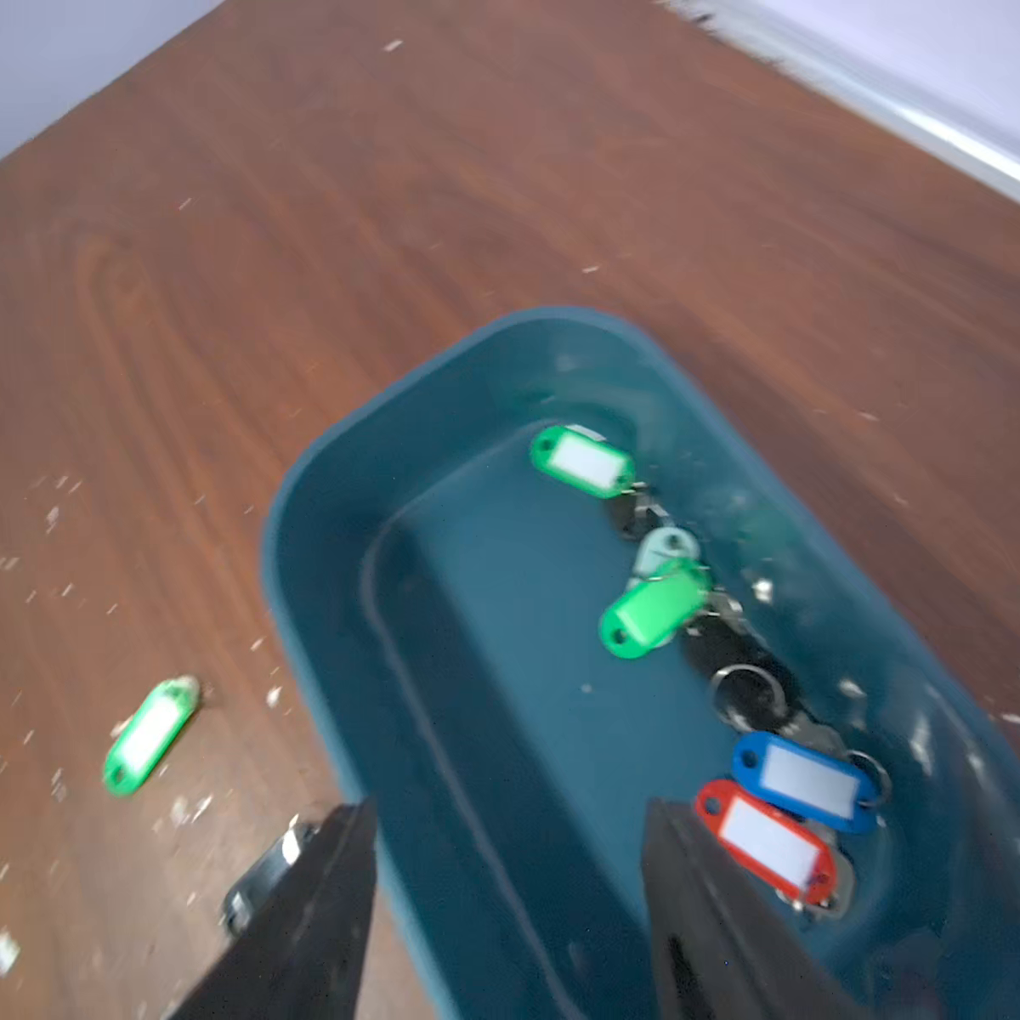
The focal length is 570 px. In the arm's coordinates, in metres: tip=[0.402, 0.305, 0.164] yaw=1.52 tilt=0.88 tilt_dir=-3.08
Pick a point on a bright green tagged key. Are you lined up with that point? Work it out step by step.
Bright green tagged key: pixel (665, 600)
Going straight down, the gripper lands at: (532, 806)
Error right in the image ≈ 0.056 m
Error up in the image ≈ 0.073 m
Image right, in the arm's axes = (cos(yaw), sin(yaw)) = (cos(1.52), sin(1.52)) = (0.051, 0.999)
Image up, in the arm's axes = (-sin(yaw), cos(yaw)) = (-0.999, 0.051)
Move = error right × image right + error up × image up = 0.056 × (0.051, 0.999) + 0.073 × (-0.999, 0.051) = (-0.070, 0.060) m
Goal = tip + move = (0.402, 0.305) + (-0.070, 0.060) = (0.332, 0.365) m
Distance to move = √((-0.070)² + 0.060²) = 0.092 m
Lined up (within 0.02 m)? 0.092 ≥ 0.02, so no
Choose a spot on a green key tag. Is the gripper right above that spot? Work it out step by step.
Green key tag: pixel (161, 716)
Going straight down, the gripper lands at: (532, 806)
Error right in the image ≈ -0.166 m
Error up in the image ≈ 0.031 m
Image right, in the arm's axes = (cos(yaw), sin(yaw)) = (cos(1.52), sin(1.52)) = (0.051, 0.999)
Image up, in the arm's axes = (-sin(yaw), cos(yaw)) = (-0.999, 0.051)
Move = error right × image right + error up × image up = -0.166 × (0.051, 0.999) + 0.031 × (-0.999, 0.051) = (-0.039, -0.164) m
Goal = tip + move = (0.402, 0.305) + (-0.039, -0.164) = (0.363, 0.141) m
Distance to move = √((-0.039)² + (-0.164)²) = 0.169 m
Lined up (within 0.02 m)? 0.169 ≥ 0.02, so no
